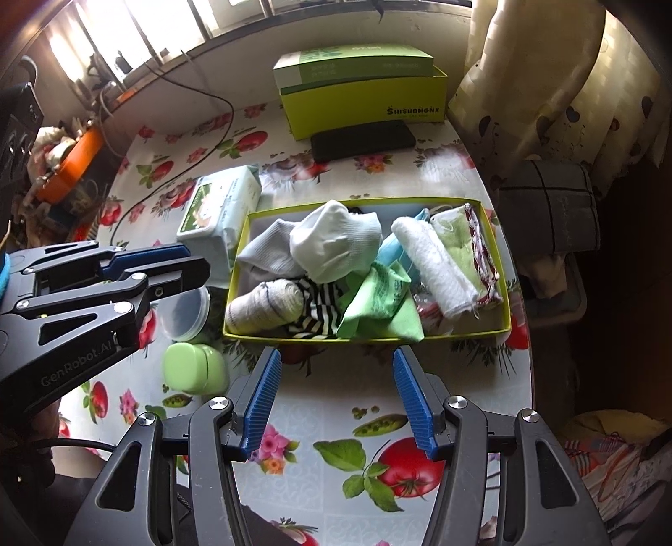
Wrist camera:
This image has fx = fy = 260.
Q1. From the camera, how far is the point at (331, 156), in millimeters? Answer in JSON.
A1. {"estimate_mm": 357}

Q2. How far off is the point at (194, 202) from whoever took this picture, in millimeters? Answer in JSON.
A2. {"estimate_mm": 287}

Q3. How much farther from the camera is the point at (339, 282) than the point at (325, 232), in millimeters? Answer in JSON.
A3. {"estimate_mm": 37}

Q4. Estimate the distance between the camera and the point at (330, 441). Measure in millimeters. Answer in JSON.
A4. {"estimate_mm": 218}

